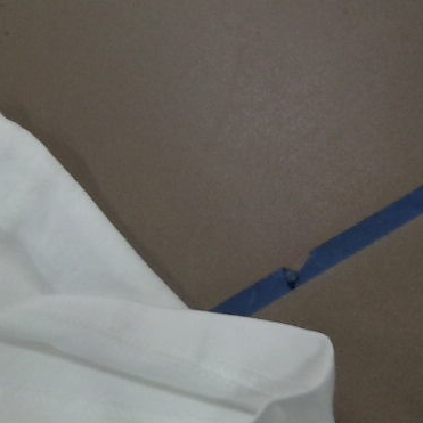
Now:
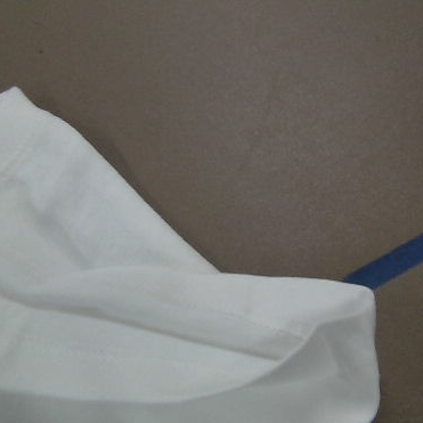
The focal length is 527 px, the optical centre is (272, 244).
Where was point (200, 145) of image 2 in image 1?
[166, 123]
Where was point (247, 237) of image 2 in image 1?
[214, 214]
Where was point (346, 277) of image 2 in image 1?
[312, 250]
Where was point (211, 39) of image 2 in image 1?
[177, 16]
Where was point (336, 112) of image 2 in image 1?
[303, 86]
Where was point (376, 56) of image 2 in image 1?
[344, 28]
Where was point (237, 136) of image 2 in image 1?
[204, 112]
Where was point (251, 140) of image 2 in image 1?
[217, 117]
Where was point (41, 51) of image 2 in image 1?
[7, 34]
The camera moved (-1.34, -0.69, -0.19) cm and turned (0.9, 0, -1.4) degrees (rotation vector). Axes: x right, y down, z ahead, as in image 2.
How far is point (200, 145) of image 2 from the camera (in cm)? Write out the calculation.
In image 1: (166, 123)
Lens distortion: small
Without the rotation = (166, 123) rotated by (-0.9, 0, 1.4) degrees = (169, 129)
Shift in x = 169 - 200 = -31 px
Pixels from centre = 169 - 272 = -103 px
Depth = (focal length * move right - pixels from centre * move ahead) / shift = (527 * (-1.34) - (-103) * (-0.19)) / (-31) = (-706.18 - 19.57) / (-31) = -725.75 / (-31) = 23.4 cm
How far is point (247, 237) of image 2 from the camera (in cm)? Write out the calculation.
In image 1: (214, 214)
Lens distortion: small
Without the rotation = (214, 214) rotated by (-0.9, 0, 1.4) degrees = (215, 221)
Shift in x = 215 - 247 = -32 px
Pixels from centre = 215 - 272 = -57 px
Depth = (focal length * move right - pixels from centre * move ahead) / shift = (527 * (-1.34) - (-57) * (-0.19)) / (-32) = (-706.18 - 10.83) / (-32) = -717.01 / (-32) = 22.4 cm
